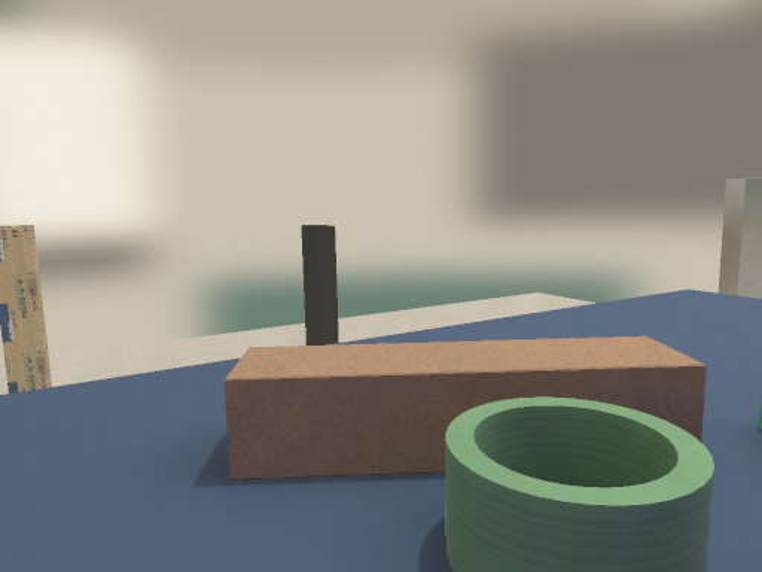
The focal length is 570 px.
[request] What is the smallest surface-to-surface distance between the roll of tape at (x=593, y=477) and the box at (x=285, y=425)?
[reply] 2.2 cm
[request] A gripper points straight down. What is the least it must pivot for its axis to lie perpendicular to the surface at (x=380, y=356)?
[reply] 0°
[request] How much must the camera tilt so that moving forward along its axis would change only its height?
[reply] 81°
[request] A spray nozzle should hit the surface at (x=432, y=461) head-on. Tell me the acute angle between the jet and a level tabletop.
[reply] 0°
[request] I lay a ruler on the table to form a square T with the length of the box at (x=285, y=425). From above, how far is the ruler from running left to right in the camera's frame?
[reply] 88°
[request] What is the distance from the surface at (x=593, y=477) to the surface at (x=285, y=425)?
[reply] 15.1 cm
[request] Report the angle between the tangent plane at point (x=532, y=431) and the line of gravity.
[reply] 0°
